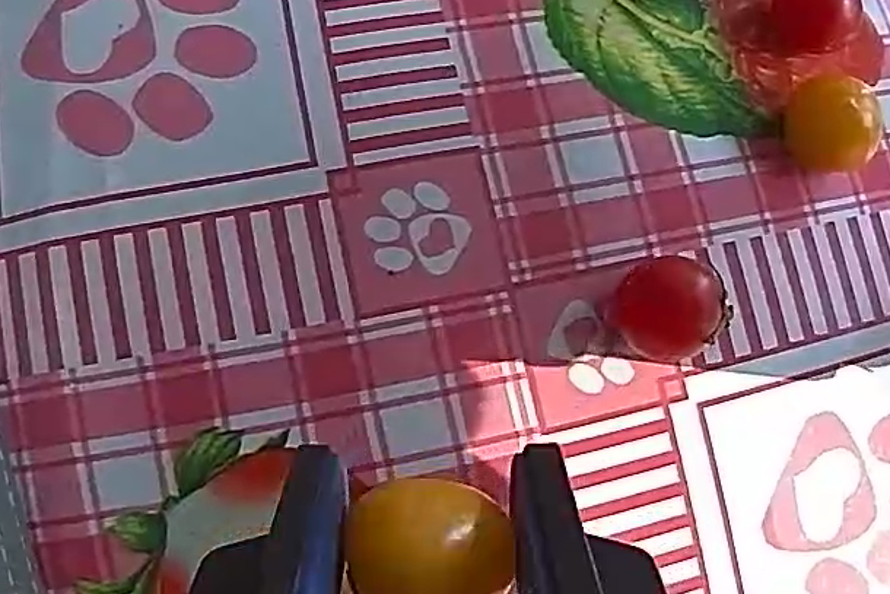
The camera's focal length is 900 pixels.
I'm curious how wide the dark red tomato seen at x=667, y=305 is.
a: 43 mm
b: 21 mm
b

Which is closer to the camera if you compare the yellow cherry tomato seen at x=432, y=550 and the dark red tomato seen at x=667, y=305?
a: the yellow cherry tomato
b: the dark red tomato
a

I need the actual distance from the dark red tomato seen at x=667, y=305 to the yellow cherry tomato seen at x=432, y=550, not the on-screen one.
a: 22 mm
b: 39 mm
c: 12 mm
d: 71 mm
d

